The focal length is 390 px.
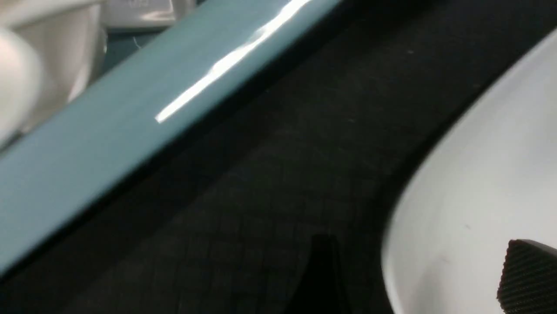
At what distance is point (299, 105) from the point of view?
0.515 feet

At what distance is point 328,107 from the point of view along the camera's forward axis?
159 millimetres

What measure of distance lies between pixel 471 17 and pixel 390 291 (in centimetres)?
12.1

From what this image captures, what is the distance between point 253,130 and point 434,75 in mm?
80

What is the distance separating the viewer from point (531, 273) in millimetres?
95

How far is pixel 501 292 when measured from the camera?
4.22 inches

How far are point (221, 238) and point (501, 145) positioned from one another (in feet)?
0.399

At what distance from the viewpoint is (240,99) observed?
148 mm

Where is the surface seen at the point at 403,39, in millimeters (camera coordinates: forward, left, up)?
(166, -52, 52)

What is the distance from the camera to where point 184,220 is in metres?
0.146

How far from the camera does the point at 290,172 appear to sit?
0.508 ft

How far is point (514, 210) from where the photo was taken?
0.546 ft

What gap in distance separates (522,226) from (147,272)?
0.153 metres

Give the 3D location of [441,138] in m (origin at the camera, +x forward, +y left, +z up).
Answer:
(0.164, -0.067, 0.010)

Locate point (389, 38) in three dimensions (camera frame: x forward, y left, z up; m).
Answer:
(0.165, -0.046, 0.051)

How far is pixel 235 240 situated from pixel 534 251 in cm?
9.5

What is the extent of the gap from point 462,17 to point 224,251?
14.0 cm

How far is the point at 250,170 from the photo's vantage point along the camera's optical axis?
0.152 metres
